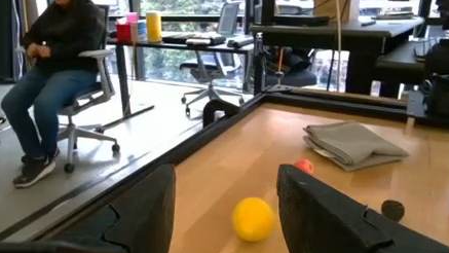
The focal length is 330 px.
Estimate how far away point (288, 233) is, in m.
0.09
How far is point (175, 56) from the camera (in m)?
3.55
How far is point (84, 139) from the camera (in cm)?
265.8
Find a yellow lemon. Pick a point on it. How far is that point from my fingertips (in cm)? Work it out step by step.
Where the fingertips would meet: pixel (228, 181), depth ~ 11.0 cm
Yellow lemon: pixel (253, 217), depth ~ 34.6 cm
Ahead = object depth - fingertip depth = 34.6 - 11.0 = 23.6 cm
Right of the fingertips ~ 4.7 cm
Down from the fingertips ~ 7.9 cm
Total distance = sqrt(ahead**2 + right**2 + down**2) = sqrt(23.6**2 + 4.7**2 + 7.9**2) = 25.3 cm
